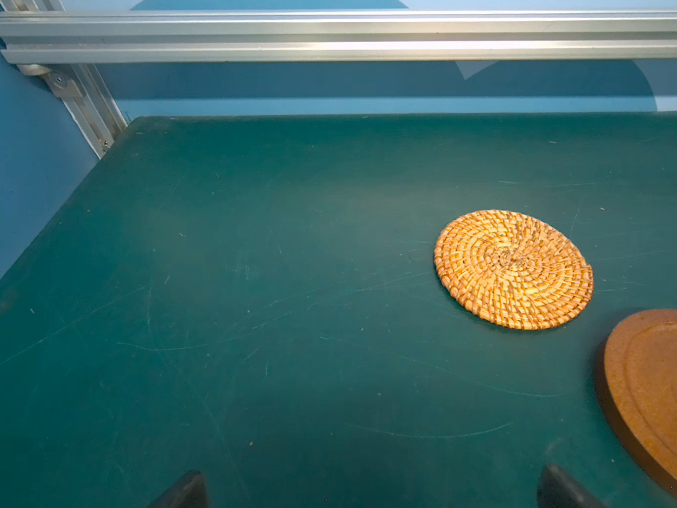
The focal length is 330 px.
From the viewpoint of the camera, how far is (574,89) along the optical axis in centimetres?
36.0

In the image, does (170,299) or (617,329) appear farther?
(170,299)

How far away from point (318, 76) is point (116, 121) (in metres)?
0.234

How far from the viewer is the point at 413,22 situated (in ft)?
0.975

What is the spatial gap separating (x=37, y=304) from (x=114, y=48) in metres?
0.216

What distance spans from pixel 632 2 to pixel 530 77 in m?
0.095

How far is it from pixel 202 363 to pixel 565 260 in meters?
0.245

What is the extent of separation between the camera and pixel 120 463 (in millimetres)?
161

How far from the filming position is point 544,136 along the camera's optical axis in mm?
339

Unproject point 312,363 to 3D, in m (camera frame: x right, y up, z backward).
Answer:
(-0.014, -0.060, -0.187)

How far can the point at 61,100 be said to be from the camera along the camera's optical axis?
0.377m

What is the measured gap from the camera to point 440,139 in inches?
13.54

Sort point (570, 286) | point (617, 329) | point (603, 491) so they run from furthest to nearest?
point (570, 286), point (617, 329), point (603, 491)

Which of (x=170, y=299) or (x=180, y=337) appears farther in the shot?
(x=170, y=299)

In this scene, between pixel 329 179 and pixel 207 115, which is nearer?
pixel 329 179

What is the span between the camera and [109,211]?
295 millimetres

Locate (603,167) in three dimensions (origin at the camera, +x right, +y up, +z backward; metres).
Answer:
(0.249, 0.074, -0.297)

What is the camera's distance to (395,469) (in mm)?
146

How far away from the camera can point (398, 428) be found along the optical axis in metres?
0.158

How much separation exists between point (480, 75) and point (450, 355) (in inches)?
11.96

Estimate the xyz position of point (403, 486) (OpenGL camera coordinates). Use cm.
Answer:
(3.0, -10.0, -14.1)

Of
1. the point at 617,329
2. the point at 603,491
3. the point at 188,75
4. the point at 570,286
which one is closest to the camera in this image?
the point at 603,491

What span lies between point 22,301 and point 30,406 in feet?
0.263
